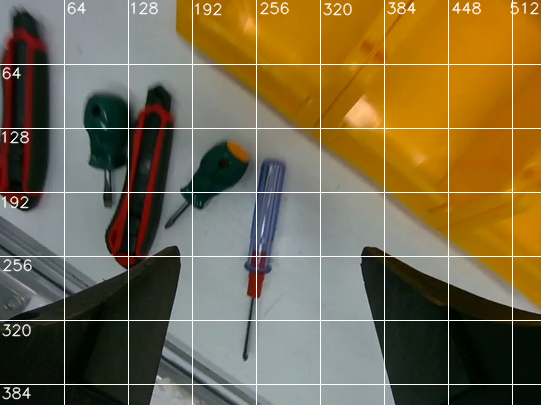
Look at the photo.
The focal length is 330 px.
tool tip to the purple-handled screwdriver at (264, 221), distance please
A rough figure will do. 0.13 m.
